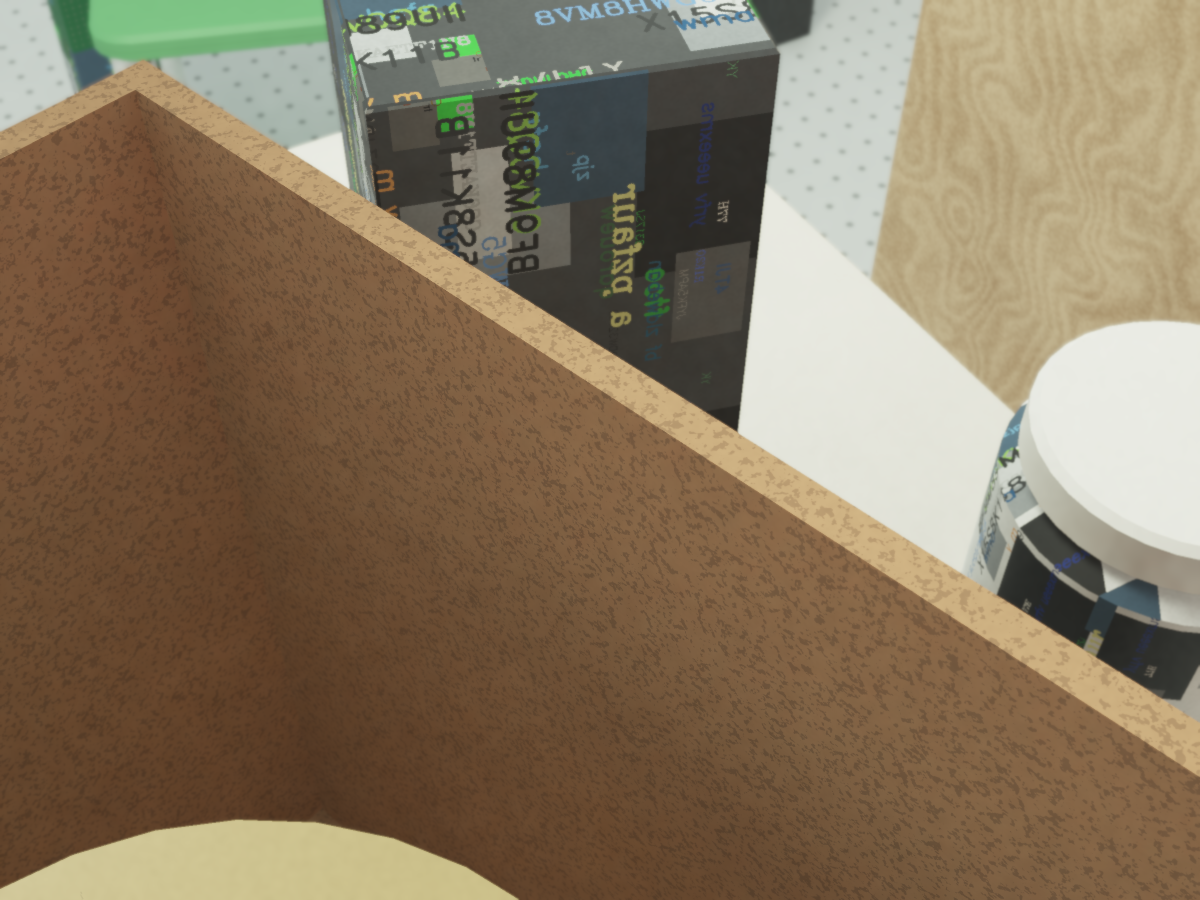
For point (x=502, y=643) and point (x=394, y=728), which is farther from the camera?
point (x=394, y=728)
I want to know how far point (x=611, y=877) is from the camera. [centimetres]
27.2 centimeters
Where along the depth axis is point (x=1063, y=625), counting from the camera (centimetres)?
33.8 centimeters
